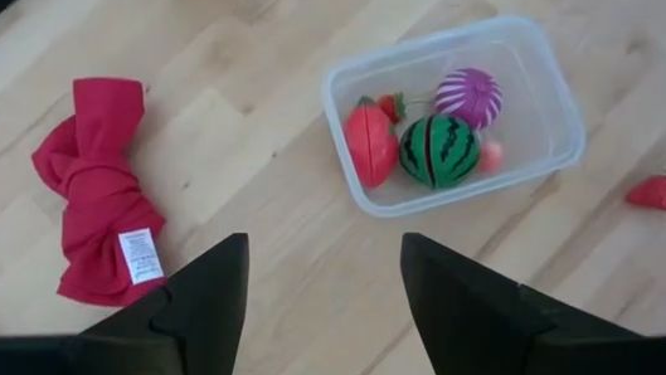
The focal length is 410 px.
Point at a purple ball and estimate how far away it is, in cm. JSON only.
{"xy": [467, 95], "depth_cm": 33.7}
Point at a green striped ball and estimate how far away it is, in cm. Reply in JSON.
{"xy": [438, 151], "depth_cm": 31.3}
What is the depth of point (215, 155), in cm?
37.9
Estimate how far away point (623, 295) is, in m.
0.350
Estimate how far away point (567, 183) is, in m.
0.367
